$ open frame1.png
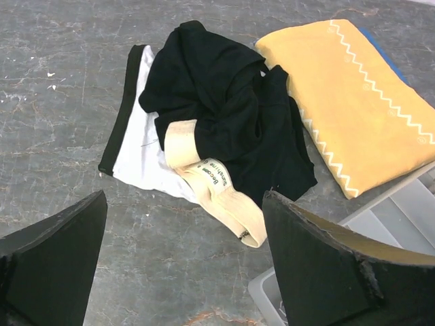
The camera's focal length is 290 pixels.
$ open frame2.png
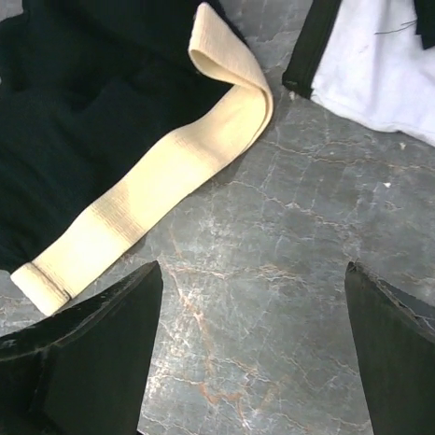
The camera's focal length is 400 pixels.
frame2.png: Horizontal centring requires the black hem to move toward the left.
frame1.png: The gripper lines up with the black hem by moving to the left.
